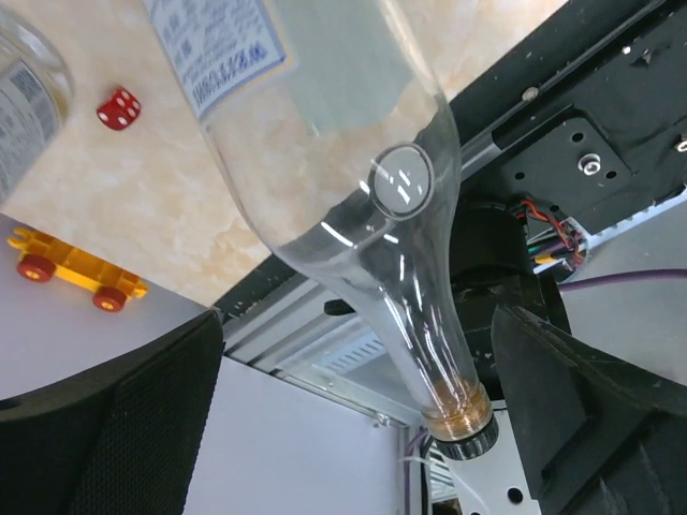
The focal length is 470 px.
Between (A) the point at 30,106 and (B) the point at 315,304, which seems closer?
(A) the point at 30,106

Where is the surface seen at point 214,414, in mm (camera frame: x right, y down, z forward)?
(-130, 159, 472)

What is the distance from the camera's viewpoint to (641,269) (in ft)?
1.169

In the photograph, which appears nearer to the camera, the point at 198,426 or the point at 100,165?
the point at 198,426

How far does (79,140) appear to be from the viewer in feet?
1.013

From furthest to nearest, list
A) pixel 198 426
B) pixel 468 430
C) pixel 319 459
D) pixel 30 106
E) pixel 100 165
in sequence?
pixel 319 459 → pixel 100 165 → pixel 30 106 → pixel 468 430 → pixel 198 426

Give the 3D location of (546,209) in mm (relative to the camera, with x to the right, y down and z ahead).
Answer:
(142, -33, 316)

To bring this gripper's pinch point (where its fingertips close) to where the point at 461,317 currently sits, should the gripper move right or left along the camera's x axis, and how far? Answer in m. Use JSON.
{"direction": "right", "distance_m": 0.053}

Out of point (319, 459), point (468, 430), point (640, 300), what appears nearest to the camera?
point (468, 430)

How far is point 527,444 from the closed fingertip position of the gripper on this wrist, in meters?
0.060

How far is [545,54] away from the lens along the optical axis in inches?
9.75

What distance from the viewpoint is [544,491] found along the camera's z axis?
10.8 centimetres

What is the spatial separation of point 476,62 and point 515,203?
10.4cm

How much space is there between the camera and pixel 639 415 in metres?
0.071

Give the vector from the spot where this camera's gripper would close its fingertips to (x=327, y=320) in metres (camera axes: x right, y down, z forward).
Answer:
(-0.021, 0.040, 0.294)

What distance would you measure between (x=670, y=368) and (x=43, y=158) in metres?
0.589

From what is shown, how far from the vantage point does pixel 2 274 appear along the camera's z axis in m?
0.406

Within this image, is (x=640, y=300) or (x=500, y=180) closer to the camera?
(x=500, y=180)

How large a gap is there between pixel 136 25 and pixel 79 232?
0.193 meters

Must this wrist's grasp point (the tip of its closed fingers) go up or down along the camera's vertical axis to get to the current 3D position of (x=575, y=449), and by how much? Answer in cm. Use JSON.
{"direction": "down", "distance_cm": 2.0}

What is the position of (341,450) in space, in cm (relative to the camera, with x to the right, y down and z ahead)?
(-0.1, 22.7, 54.6)

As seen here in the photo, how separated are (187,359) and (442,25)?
0.685 feet

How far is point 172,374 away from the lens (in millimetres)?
108

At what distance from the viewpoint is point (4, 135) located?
0.222 meters

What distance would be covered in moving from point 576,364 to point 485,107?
0.218 meters

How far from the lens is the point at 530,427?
4.55 inches

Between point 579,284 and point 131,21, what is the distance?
362mm
